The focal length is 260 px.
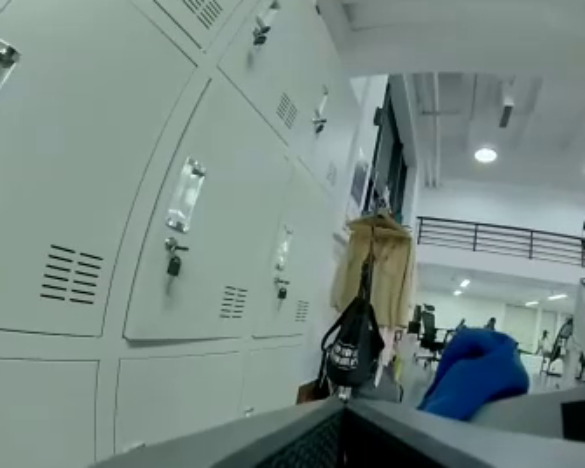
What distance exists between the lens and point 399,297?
1557 millimetres

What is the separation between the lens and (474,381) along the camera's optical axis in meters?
0.090

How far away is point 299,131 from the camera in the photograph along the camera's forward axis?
2.183 feet

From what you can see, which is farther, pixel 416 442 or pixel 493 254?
pixel 493 254

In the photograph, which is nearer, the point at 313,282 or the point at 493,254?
the point at 313,282

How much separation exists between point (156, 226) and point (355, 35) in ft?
6.910

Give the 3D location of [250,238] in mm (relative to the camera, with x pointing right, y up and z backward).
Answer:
(-86, -8, -543)

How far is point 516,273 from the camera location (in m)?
4.294

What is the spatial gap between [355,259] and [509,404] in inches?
67.72

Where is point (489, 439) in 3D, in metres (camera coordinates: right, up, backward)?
(0.058, -0.062, -0.051)

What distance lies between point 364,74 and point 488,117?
4.001m

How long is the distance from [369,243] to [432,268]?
163.71 inches

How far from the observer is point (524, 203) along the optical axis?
4549 millimetres

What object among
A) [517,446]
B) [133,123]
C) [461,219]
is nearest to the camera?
[517,446]

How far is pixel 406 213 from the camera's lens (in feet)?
17.343

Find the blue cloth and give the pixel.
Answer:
(477,362)

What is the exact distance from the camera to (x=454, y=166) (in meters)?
5.272

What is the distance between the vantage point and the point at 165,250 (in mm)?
377
